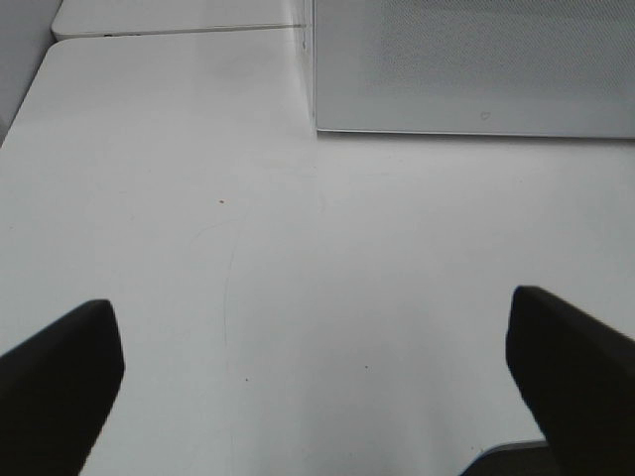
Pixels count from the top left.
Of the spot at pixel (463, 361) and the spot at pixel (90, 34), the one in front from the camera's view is the spot at pixel (463, 361).
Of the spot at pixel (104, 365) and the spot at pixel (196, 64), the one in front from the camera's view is the spot at pixel (104, 365).
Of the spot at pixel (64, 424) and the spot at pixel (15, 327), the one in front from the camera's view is the spot at pixel (64, 424).
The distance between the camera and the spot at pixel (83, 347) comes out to 10.3 centimetres.
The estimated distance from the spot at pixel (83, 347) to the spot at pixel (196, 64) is 60.5 centimetres.
